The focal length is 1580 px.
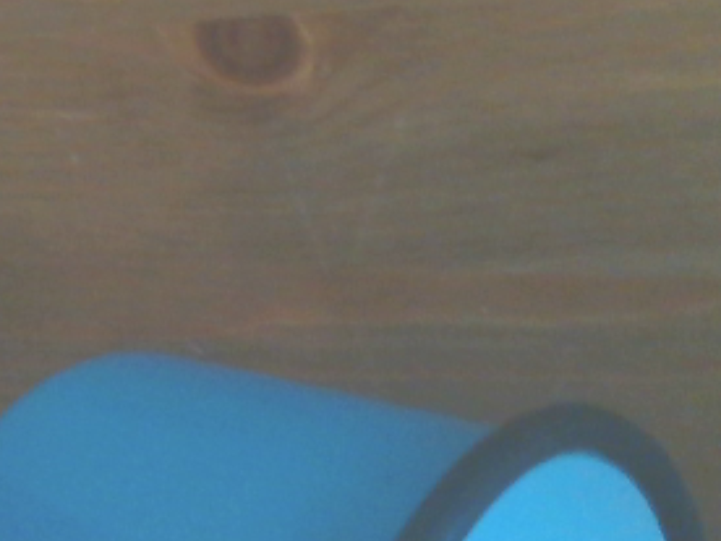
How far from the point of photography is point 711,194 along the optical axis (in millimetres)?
246

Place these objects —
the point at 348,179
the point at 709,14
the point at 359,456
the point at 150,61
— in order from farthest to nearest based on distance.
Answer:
the point at 150,61, the point at 348,179, the point at 709,14, the point at 359,456

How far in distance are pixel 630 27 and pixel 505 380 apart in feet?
0.195

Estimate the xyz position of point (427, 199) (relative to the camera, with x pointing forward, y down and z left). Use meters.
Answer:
(0.269, -0.012, -0.011)

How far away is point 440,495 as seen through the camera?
6.93 inches

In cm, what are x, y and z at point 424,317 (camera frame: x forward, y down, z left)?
(26.6, 0.8, -1.1)

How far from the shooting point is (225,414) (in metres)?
0.205

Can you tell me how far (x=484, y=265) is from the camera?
262 mm

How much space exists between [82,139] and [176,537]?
140 mm

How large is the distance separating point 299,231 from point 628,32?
2.59 inches

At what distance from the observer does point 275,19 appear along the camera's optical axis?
29.1 cm

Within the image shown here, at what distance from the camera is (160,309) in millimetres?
293

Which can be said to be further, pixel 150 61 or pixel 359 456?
pixel 150 61

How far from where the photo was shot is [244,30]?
11.57 inches

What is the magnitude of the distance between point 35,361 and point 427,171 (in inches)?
3.53

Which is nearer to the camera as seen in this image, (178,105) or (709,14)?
(709,14)

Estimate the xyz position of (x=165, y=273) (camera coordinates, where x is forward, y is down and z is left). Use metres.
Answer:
(0.293, 0.001, 0.036)

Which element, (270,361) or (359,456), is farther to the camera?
(270,361)

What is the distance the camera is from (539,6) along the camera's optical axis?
0.265 meters

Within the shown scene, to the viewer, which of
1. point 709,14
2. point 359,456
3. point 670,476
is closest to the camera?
point 359,456

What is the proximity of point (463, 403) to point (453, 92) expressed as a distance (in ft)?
0.173

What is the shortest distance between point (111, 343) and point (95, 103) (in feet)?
0.161

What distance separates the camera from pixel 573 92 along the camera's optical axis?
26.0 cm
